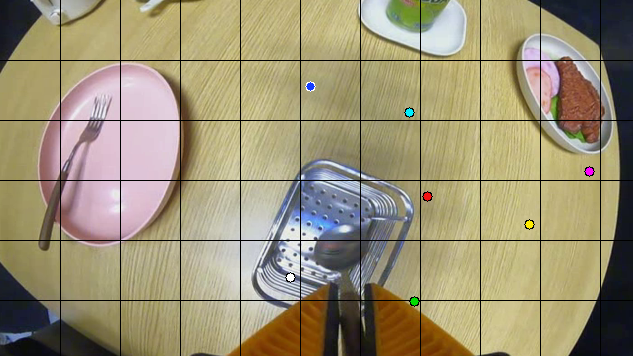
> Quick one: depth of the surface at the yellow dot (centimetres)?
26cm
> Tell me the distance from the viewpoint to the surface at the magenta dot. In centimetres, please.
27cm
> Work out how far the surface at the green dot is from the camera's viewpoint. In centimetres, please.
25cm
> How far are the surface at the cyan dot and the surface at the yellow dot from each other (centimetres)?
19cm
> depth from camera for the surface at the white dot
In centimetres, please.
25cm
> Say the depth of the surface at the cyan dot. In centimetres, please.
28cm
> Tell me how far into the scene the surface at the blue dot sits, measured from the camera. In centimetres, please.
28cm
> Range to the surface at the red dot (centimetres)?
26cm
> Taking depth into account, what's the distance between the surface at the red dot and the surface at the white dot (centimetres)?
15cm
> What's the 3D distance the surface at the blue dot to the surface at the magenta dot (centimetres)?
38cm
